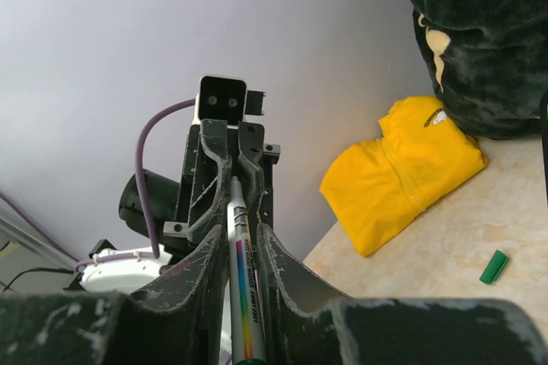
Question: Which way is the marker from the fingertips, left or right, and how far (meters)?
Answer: 0.003 to the right

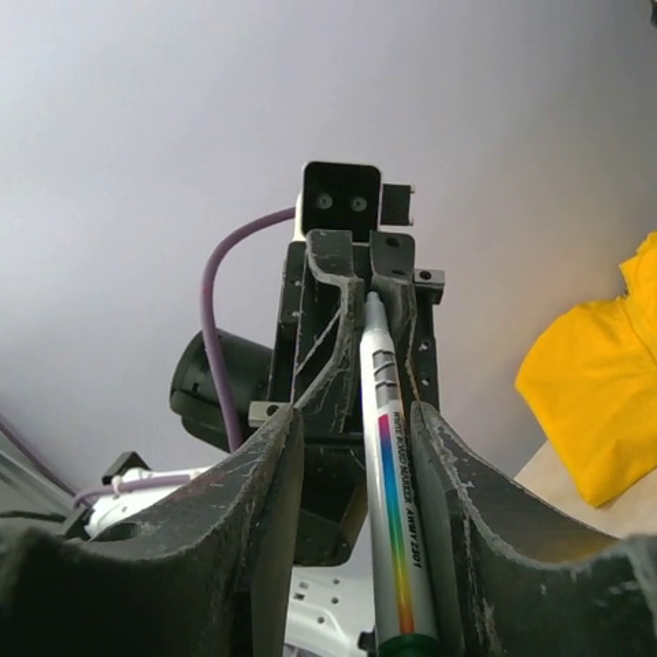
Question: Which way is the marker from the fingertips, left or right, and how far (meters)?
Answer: 0.009 to the right

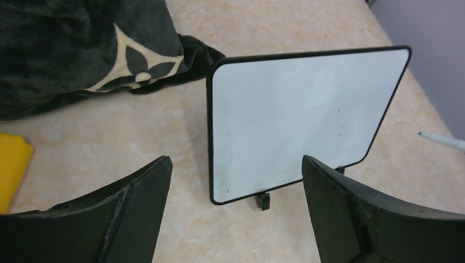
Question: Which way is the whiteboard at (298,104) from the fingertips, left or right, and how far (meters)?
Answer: 0.076 to the right

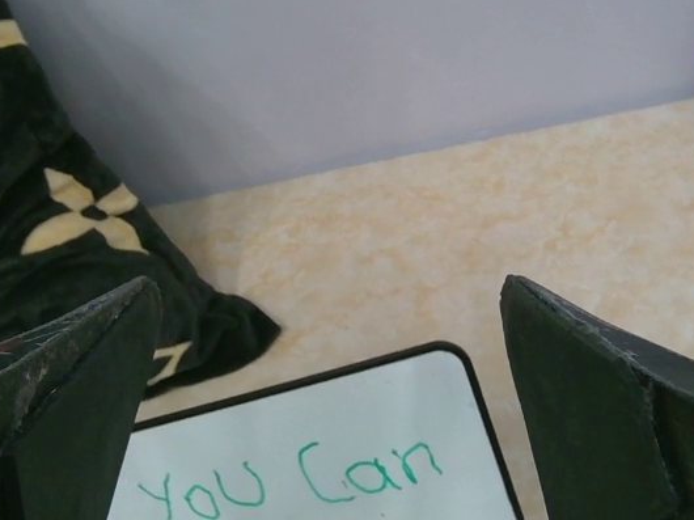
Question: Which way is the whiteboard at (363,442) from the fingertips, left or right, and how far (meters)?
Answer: 0.016 to the right

